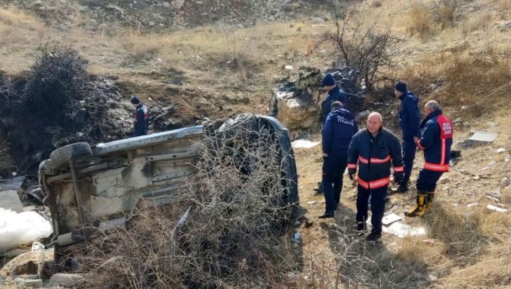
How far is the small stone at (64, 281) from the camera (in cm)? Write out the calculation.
Endpoints: (49, 279), (84, 280)
Actual size: about 33.6 cm
Apparent size = sqrt((84 - 49)^2 + (280 - 279)^2) = 35 px
Focal length: about 430 px
Distance = focal length * actual size / apparent size = 430 * 33.6 / 35 = 412.8 cm
